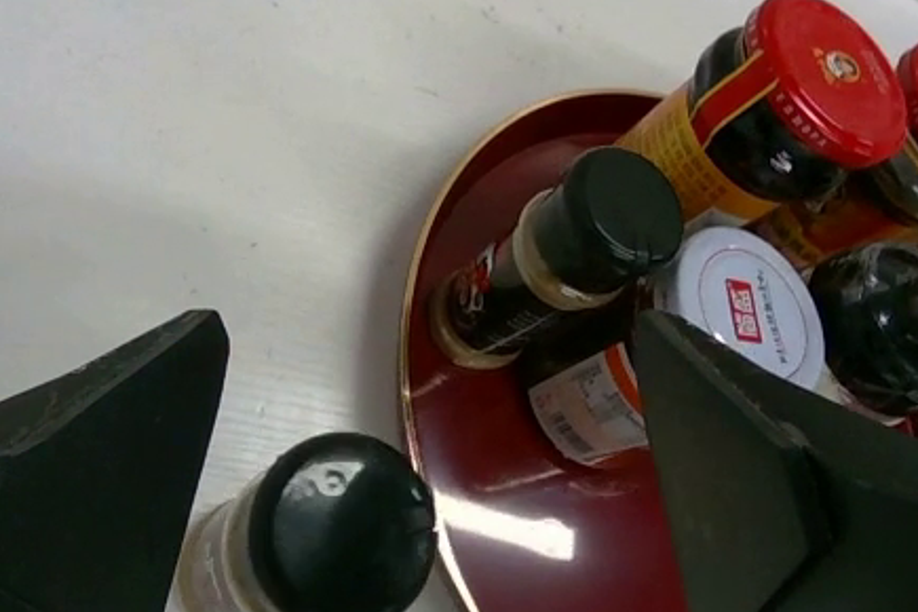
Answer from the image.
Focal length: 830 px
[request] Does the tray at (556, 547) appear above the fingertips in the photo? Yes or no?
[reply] No.
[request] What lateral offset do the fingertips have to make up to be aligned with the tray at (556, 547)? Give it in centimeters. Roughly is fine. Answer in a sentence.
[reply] The sideways correction needed to align the end effector with the tray at (556, 547) is 4 cm right.
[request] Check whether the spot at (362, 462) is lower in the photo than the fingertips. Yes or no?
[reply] Yes.
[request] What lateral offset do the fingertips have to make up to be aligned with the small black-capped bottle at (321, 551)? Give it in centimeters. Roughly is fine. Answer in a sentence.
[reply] The sideways correction needed to align the end effector with the small black-capped bottle at (321, 551) is 2 cm left.
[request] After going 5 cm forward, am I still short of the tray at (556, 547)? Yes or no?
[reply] no
